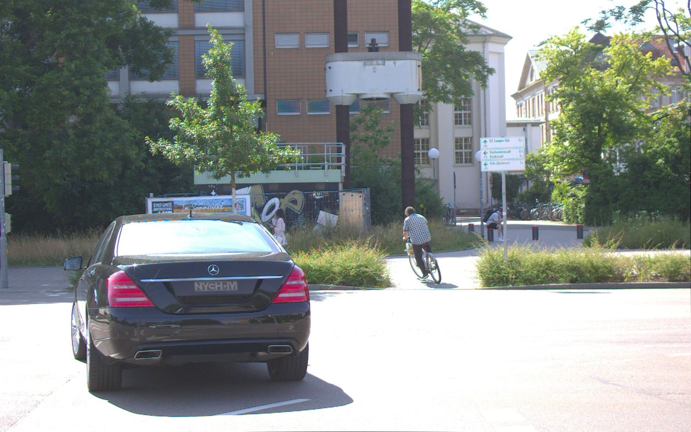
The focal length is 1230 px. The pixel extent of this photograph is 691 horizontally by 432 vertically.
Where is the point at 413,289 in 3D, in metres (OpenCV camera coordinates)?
(1.57, 1.74, 27.58)

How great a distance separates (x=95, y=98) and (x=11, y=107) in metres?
2.67

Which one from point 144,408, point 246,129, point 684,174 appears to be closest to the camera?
point 144,408

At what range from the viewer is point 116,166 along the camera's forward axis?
41.1 meters

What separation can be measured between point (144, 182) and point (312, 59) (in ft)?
72.6

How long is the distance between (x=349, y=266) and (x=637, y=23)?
33908mm

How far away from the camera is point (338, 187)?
130 ft

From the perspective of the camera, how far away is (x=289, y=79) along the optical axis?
220ft

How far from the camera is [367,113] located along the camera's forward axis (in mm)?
54940

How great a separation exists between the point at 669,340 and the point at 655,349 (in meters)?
1.07

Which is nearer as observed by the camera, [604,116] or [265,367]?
[265,367]

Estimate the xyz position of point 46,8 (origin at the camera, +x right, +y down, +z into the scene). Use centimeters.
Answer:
(-998, -679, 4150)

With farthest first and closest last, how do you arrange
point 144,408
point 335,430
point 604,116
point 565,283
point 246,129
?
point 604,116
point 246,129
point 565,283
point 144,408
point 335,430

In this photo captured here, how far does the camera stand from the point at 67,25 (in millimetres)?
41847

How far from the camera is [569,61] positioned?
66.1 meters

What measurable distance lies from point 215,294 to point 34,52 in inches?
1393

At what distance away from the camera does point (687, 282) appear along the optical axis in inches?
1059

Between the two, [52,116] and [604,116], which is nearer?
[52,116]

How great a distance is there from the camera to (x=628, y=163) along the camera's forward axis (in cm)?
6689

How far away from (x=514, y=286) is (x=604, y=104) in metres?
37.1

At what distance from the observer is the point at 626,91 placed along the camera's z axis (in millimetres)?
63257

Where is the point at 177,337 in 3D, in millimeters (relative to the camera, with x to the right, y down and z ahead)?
(-1243, 941, 9276)

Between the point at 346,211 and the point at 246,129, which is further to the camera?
the point at 346,211
